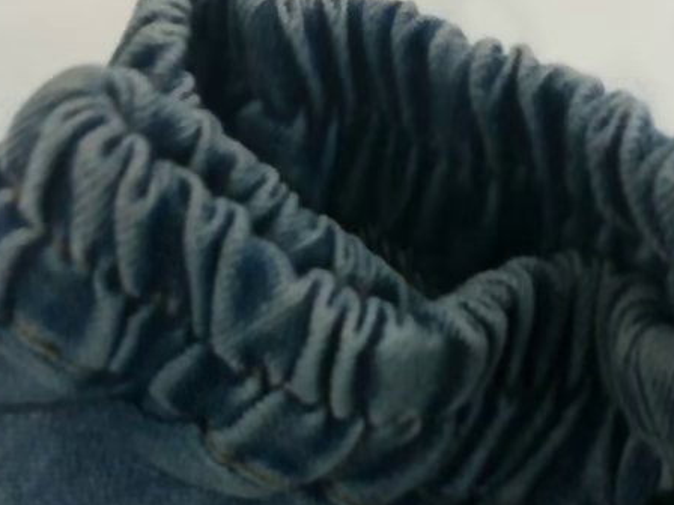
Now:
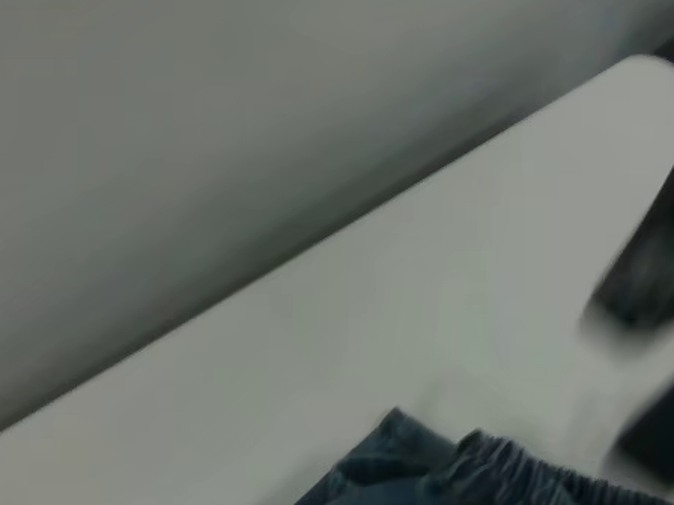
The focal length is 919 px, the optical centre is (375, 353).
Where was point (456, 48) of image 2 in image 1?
out of view
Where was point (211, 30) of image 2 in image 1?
out of view
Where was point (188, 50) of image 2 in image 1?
out of view
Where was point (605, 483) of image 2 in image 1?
[603, 197]
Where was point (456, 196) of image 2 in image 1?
out of view
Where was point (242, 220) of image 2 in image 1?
out of view
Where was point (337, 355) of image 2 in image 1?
out of view
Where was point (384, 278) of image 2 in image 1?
out of view
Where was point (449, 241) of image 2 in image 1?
out of view
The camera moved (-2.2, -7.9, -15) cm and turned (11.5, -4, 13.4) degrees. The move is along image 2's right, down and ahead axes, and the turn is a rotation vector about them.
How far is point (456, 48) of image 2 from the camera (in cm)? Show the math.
In image 1: out of view, so can't triangulate
Depth ≈ 61.3 cm
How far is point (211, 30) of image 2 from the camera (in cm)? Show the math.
In image 1: out of view, so can't triangulate
Depth ≈ 44.4 cm
